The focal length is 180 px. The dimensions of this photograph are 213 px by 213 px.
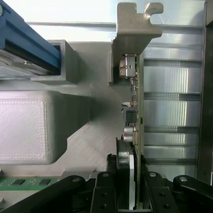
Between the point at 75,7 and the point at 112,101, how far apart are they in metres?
0.118

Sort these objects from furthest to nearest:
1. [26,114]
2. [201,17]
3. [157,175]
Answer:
[201,17], [157,175], [26,114]

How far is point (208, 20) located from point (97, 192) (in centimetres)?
19.7

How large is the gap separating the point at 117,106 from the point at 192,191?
12.8cm

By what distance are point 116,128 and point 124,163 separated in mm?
89

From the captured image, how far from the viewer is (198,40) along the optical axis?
0.198 meters

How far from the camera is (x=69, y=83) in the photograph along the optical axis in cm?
19.3

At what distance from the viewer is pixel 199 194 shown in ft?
0.280

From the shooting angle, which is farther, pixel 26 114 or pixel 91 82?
pixel 91 82

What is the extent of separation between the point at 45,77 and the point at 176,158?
6.84 inches

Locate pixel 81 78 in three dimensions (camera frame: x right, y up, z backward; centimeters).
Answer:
(-2.8, 3.3, -20.5)

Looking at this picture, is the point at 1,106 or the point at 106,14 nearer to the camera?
the point at 1,106

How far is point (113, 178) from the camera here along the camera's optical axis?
0.339ft

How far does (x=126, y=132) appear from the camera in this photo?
12.9 centimetres

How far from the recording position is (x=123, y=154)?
0.123m

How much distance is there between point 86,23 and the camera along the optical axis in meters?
0.207

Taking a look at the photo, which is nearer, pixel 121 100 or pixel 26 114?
pixel 26 114

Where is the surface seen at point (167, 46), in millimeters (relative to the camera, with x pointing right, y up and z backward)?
(72, 70, -201)

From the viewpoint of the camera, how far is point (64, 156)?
210 mm

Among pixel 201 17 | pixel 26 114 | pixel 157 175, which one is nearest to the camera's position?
pixel 26 114

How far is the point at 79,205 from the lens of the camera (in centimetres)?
9.6

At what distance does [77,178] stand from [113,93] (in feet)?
0.389

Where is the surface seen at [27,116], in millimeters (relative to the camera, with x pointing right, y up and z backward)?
(-29, -4, -65)
